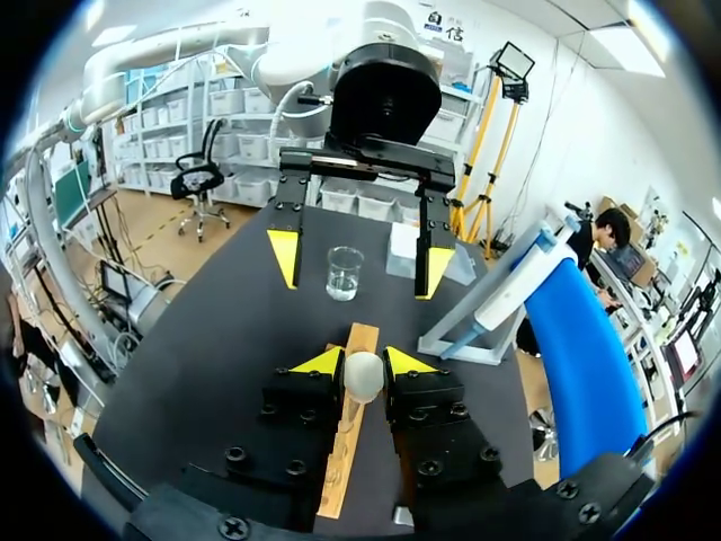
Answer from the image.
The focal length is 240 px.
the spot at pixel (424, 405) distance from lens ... 6.7 cm
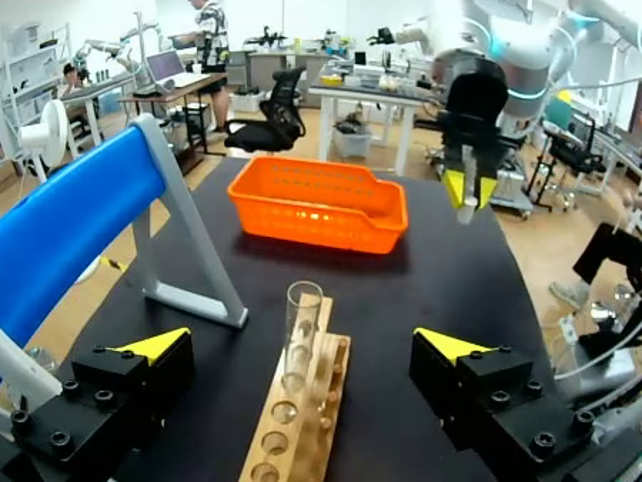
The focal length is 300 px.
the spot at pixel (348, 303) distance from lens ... 42.8 cm
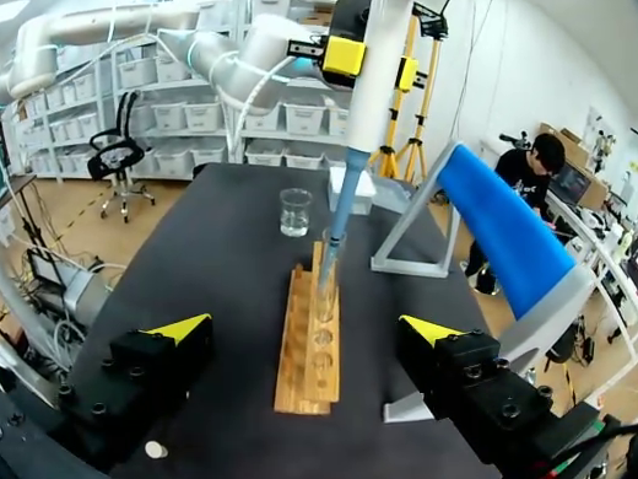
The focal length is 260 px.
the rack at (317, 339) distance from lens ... 27.1 cm
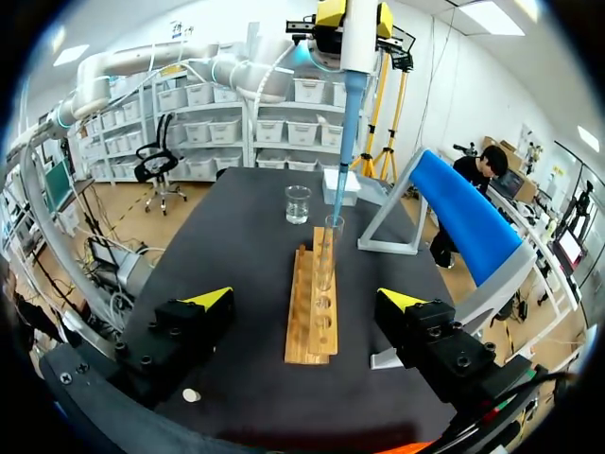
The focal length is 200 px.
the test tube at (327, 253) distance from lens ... 23.4 cm
